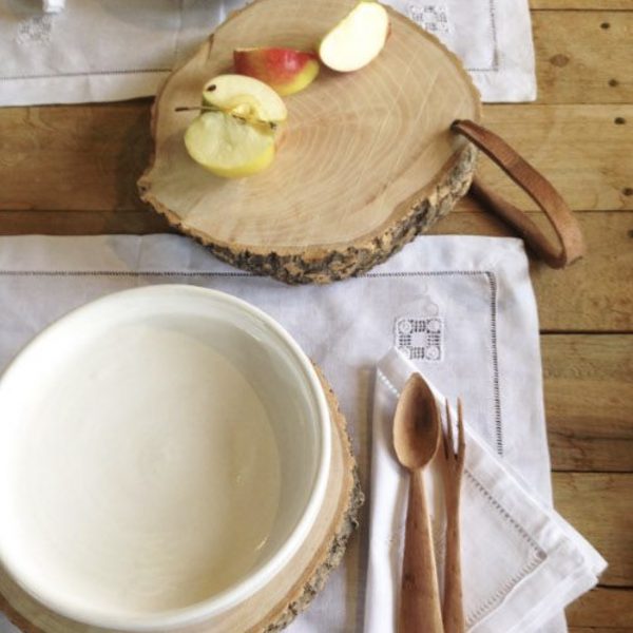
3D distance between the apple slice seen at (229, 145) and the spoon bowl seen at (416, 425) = 23.6 centimeters
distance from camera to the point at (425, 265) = 92.6 centimeters
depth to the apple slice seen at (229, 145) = 86.8 centimeters
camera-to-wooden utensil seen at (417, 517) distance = 81.5 centimeters
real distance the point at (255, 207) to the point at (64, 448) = 22.3 centimeters
